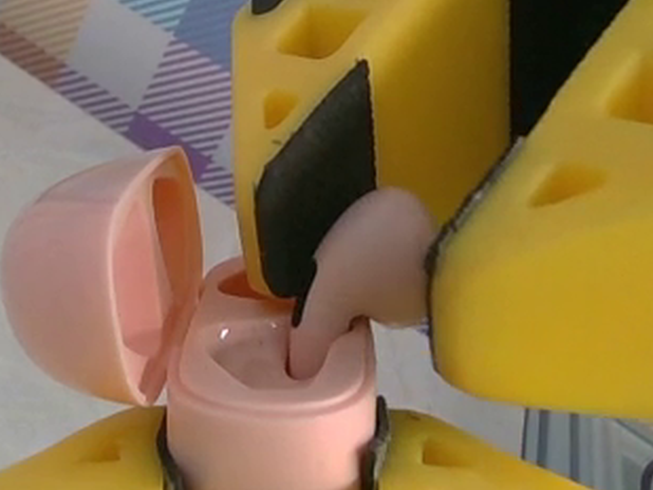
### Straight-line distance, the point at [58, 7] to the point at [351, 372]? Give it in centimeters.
I'd say 77.8cm.

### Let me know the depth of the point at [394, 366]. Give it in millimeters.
Somewhere near 680mm.

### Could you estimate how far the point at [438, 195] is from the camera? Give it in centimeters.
Its depth is about 11.3cm.

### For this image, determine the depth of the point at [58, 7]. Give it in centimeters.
Depth: 77.0cm.

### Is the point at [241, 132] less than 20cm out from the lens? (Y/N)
Y

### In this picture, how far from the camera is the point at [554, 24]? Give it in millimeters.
About 129mm.

